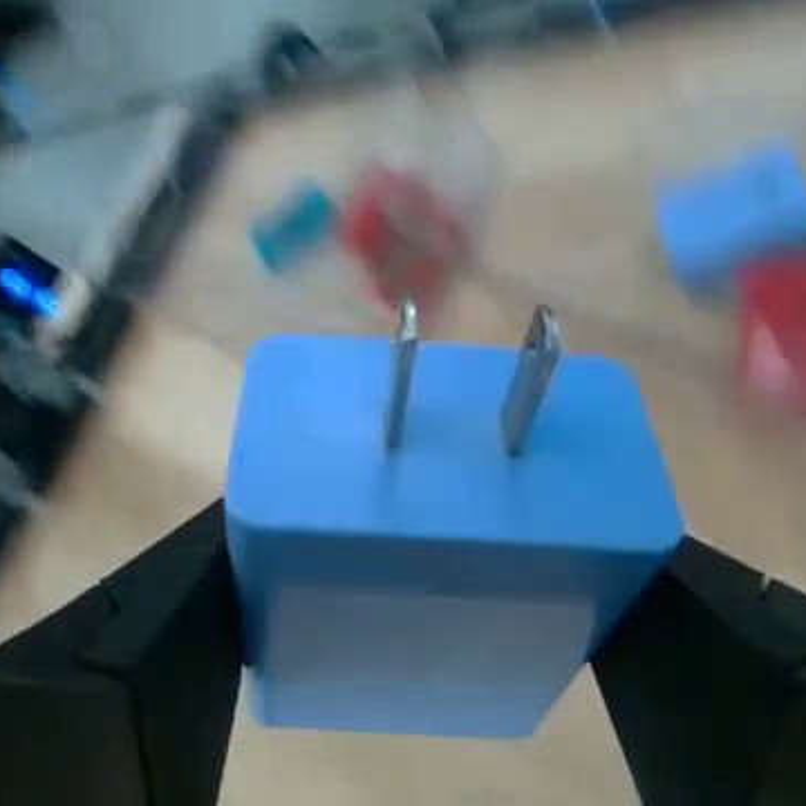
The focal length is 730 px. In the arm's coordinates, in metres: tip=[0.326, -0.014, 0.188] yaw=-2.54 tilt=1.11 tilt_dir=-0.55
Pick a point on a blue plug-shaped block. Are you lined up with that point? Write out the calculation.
Blue plug-shaped block: at (455, 527)
Where the gripper would land, going straight down: (421, 521)
Gap right in the image ≈ 0.021 m
Gap up in the image ≈ -0.016 m
Image right, in the arm's axes = (cos(yaw), sin(yaw)) = (cos(-2.54), sin(-2.54)) = (-0.824, -0.566)
Image up, in the arm's axes = (-sin(yaw), cos(yaw)) = (0.566, -0.824)
Move = gap right × image right + gap up × image up = 0.021 × (-0.824, -0.566) + (-0.016) × (0.566, -0.824) = (-0.026, 0.001) m
Goal = tip + move = (0.326, -0.014) + (-0.026, 0.001) = (0.300, -0.013) m
Length of the move = √((-0.026)² + 0.001²) = 0.026 m
Lined up (within 0.02 m)? 0.026 ≥ 0.02, so no
